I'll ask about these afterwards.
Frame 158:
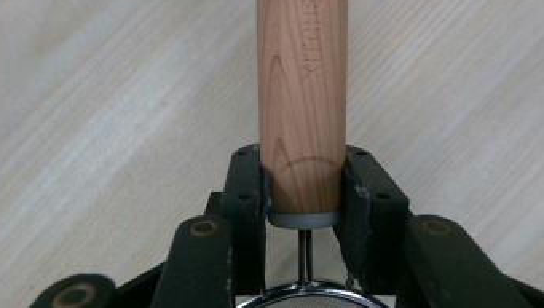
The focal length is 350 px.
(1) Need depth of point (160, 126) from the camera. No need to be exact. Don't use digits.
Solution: Thirteen centimetres.
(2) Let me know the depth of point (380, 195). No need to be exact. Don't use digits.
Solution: Eight centimetres.
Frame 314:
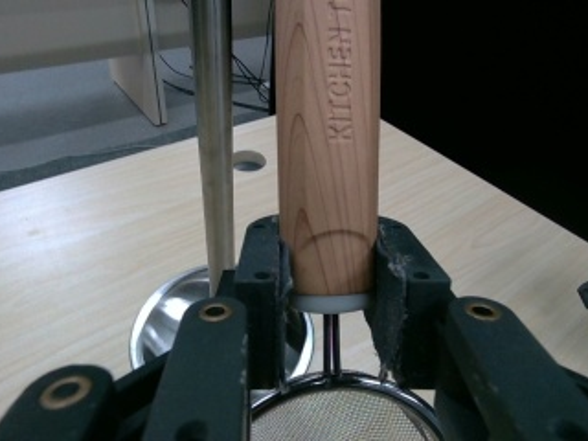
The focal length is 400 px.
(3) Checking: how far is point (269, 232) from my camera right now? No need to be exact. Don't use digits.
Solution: Eleven centimetres.
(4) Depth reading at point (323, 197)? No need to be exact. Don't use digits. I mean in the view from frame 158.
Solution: Ten centimetres.
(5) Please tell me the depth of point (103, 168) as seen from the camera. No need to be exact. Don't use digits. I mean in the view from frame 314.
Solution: Forty-eight centimetres.
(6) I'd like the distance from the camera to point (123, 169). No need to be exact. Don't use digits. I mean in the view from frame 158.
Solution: Thirteen centimetres.
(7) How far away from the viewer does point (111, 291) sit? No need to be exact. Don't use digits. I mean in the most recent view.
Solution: Thirty-five centimetres.
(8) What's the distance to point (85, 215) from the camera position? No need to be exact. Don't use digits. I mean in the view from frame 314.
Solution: Forty-two centimetres.
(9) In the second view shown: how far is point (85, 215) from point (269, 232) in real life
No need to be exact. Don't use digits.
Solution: Thirty-seven centimetres.
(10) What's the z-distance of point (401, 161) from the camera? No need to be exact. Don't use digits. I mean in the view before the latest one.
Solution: Thirteen centimetres.
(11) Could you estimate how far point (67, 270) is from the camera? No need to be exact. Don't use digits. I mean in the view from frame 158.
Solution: Thirteen centimetres.
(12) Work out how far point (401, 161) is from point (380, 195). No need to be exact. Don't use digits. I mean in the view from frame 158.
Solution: Six centimetres.
